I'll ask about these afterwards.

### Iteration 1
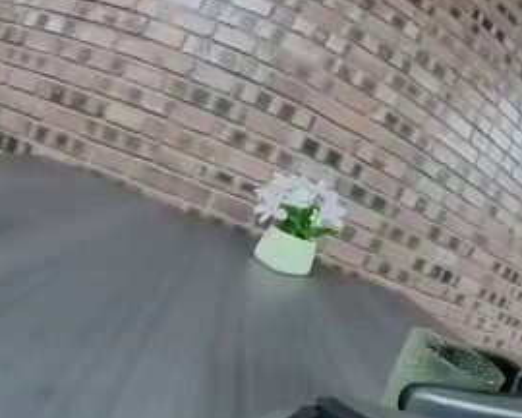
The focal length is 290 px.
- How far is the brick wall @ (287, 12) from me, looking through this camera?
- Depth: 77 cm.
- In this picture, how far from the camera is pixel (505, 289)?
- Estimated at 91 cm.

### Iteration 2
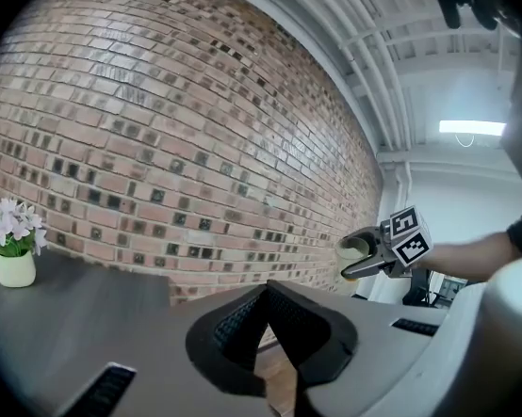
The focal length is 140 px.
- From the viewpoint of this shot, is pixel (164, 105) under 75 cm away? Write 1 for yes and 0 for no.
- 1
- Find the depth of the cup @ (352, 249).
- The cup @ (352, 249) sits about 29 cm away.
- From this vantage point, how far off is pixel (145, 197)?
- Its depth is about 42 cm.

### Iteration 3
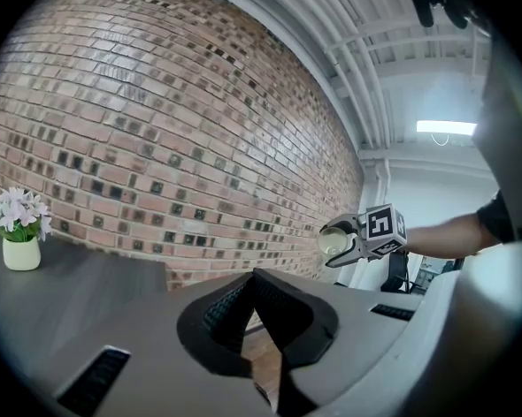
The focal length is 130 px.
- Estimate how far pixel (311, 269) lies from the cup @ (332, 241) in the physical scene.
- Best guess: 131 cm.
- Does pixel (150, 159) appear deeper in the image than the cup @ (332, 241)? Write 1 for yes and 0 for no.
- 1
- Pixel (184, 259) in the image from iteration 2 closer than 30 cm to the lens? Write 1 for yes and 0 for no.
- 0
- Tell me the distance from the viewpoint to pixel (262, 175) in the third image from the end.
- About 82 cm from the camera.

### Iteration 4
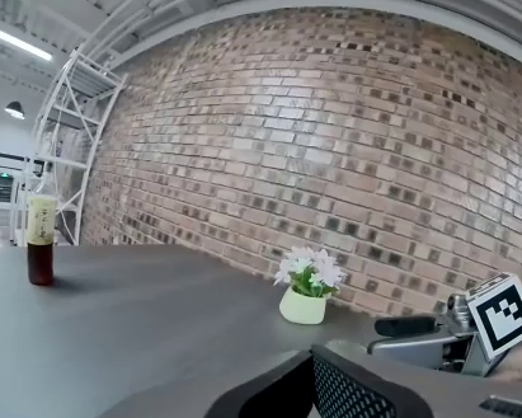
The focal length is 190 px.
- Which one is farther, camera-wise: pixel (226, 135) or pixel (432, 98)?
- Pixel (226, 135), by depth.
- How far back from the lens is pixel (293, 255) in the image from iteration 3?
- That's 107 cm.
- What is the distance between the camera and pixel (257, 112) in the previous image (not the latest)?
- 62 cm.
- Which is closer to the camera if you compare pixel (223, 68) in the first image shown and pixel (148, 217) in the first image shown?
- pixel (148, 217) in the first image shown
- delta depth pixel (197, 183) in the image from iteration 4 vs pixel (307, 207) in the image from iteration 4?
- Pixel (197, 183) in the image from iteration 4 is 27 cm farther back.
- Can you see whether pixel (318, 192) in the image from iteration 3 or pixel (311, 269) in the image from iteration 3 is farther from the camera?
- The more distant is pixel (311, 269) in the image from iteration 3.
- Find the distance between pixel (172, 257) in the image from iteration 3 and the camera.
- Around 49 cm.
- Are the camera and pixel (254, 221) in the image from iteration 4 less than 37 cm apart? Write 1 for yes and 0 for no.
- 0
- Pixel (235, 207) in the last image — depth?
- 88 cm from the camera.
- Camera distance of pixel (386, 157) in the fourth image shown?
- That's 64 cm.
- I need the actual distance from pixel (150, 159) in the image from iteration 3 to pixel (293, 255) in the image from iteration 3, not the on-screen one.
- Looks like 112 cm.
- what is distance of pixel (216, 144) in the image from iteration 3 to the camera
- Depth: 53 cm.
